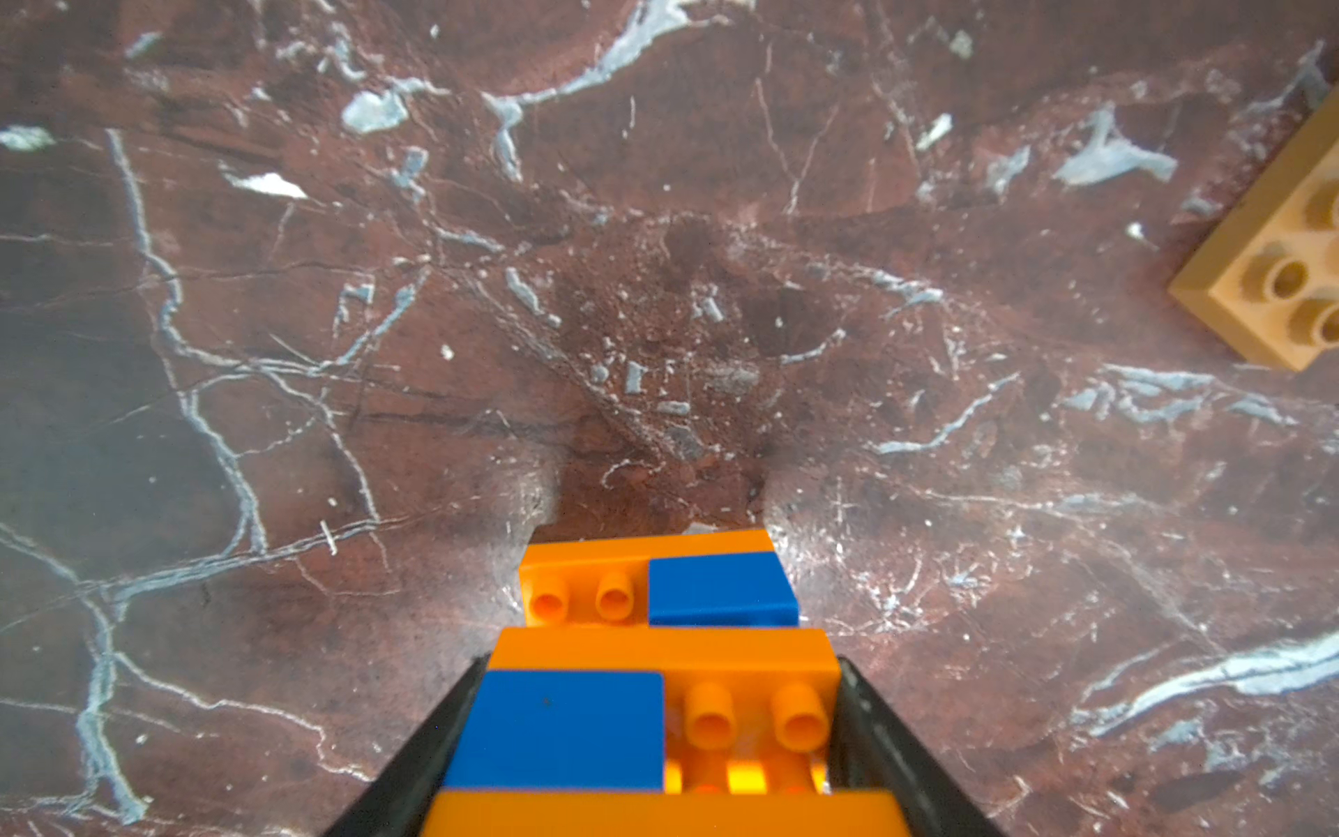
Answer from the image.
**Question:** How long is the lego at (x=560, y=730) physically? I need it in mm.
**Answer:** 32

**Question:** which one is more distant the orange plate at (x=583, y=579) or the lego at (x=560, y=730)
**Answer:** orange plate

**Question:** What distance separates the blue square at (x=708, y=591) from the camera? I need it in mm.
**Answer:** 105

